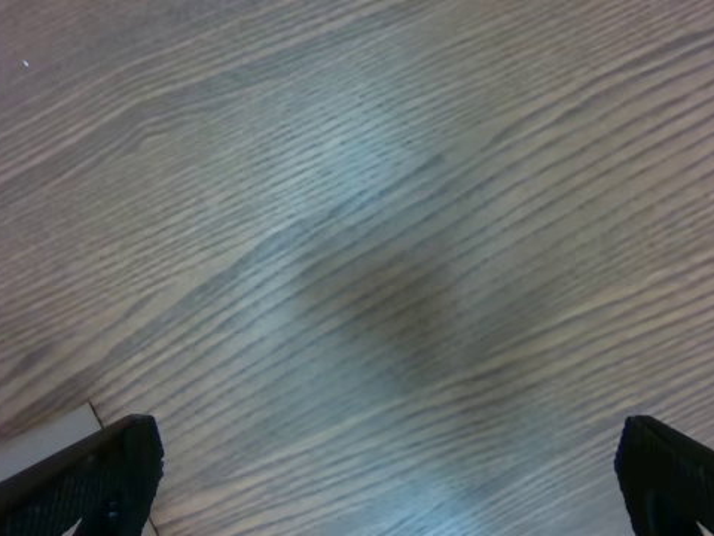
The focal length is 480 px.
does pixel <558, 104> exceed 0.1 m in distance from the camera Yep
distance from camera to pixel <516, 466>, in meters? 0.292
How far is pixel <558, 104> located from pixel <513, 481>, in meters? 0.229
